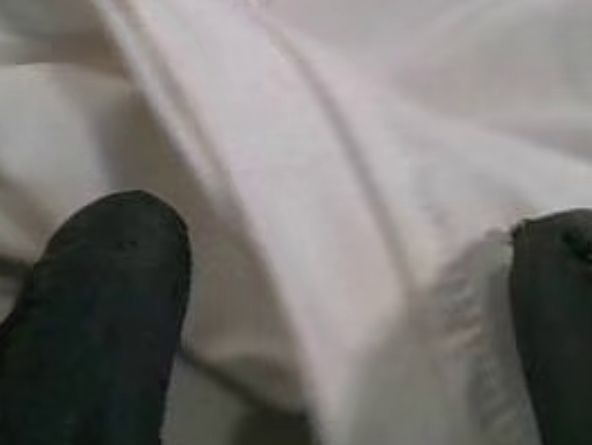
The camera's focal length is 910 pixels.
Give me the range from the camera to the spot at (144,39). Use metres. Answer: I'd estimate 0.110 m.
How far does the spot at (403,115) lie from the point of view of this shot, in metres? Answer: I'd estimate 0.120 m.
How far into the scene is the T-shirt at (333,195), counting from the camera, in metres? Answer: The camera is 0.108 m from the T-shirt at (333,195).
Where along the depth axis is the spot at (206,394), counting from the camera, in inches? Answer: About 5.0 in from the camera.
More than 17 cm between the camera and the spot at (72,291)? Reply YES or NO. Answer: NO
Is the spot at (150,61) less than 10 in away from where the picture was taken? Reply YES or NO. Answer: YES
